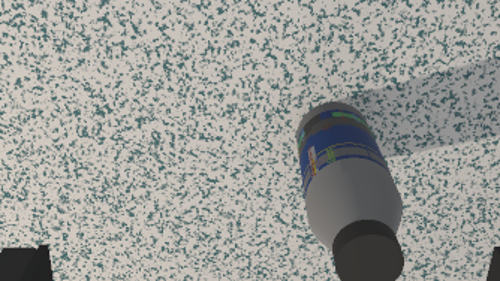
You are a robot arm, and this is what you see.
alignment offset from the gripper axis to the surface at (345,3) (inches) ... right: 2.3 and up: 1.0
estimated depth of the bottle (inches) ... 10.9
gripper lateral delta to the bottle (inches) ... right: 1.8
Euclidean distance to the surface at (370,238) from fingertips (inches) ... 4.8
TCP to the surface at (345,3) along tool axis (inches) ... 9.7
